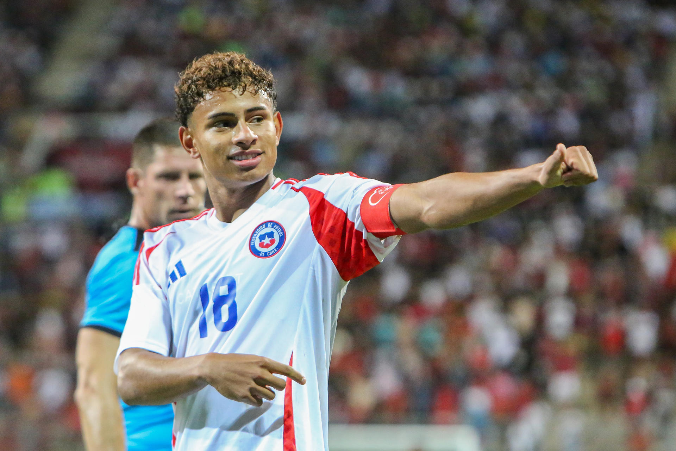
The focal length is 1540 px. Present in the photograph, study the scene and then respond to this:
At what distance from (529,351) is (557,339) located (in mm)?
405

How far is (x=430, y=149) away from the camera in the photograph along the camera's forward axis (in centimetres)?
2633

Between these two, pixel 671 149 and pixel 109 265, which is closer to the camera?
pixel 109 265

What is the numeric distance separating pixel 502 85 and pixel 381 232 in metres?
24.8

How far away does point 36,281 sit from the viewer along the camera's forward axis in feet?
78.6

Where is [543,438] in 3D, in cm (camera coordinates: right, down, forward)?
(236, 244, 1769)

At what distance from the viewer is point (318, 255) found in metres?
4.84

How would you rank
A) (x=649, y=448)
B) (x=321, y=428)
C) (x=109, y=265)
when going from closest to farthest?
(x=321, y=428) < (x=109, y=265) < (x=649, y=448)

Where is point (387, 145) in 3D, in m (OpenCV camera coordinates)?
(0.87, -1.42, 27.19)

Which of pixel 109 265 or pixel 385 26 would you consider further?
pixel 385 26

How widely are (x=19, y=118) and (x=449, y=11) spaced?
954 centimetres

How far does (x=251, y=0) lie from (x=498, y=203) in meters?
32.4

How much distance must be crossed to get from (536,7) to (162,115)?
8.35 metres

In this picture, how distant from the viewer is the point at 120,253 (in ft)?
23.5

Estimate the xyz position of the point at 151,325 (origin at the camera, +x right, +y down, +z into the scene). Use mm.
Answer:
(-613, 329, 5055)

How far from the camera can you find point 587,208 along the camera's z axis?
76.2 feet

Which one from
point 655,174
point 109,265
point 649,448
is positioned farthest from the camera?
point 655,174

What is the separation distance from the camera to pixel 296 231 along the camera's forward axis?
4883mm

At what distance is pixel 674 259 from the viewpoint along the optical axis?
67.7 ft

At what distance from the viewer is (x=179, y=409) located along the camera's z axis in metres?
5.08

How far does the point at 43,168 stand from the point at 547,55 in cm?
986

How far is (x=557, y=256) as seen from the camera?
21734 mm
